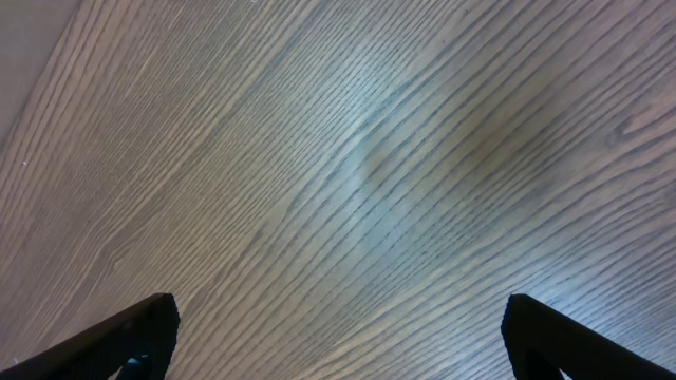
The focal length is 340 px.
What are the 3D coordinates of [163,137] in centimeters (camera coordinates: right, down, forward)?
(-15.4, -4.6, 30.7)

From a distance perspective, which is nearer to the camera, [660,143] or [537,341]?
[537,341]

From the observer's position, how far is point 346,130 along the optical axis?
26.3 cm

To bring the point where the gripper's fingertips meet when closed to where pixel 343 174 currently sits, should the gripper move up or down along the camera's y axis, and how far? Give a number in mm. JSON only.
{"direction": "up", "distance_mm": 46}

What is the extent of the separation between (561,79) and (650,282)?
0.495ft

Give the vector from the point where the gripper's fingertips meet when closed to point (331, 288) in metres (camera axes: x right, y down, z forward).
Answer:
(-0.003, 0.051, 0.199)

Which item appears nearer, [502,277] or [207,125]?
[502,277]

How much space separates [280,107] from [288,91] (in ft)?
0.05

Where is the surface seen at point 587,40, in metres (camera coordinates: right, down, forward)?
(0.158, -0.093, 0.213)

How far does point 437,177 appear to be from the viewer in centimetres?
25.3

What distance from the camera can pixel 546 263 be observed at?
0.805 ft

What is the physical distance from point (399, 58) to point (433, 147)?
68mm

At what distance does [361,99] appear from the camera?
10.05 inches

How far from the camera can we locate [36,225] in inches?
14.59

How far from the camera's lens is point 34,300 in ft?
1.30

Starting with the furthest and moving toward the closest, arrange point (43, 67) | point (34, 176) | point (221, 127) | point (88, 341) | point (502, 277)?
point (34, 176)
point (43, 67)
point (221, 127)
point (502, 277)
point (88, 341)

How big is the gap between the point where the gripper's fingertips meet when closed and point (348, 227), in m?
0.18

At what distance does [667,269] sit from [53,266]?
0.56 m

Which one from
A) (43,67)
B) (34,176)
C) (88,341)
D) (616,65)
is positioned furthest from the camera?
(34,176)

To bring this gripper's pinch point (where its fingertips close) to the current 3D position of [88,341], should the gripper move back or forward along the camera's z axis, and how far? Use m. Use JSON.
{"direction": "back", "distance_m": 0.030}

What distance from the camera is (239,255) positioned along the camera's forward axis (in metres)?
0.31

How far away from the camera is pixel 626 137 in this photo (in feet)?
0.71

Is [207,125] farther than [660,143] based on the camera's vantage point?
Yes

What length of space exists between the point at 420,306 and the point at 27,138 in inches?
16.42

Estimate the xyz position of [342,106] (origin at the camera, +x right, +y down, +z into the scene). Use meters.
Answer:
(0.006, -0.063, 0.260)

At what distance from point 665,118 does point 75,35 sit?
0.46 meters

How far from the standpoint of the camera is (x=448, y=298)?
0.27 m
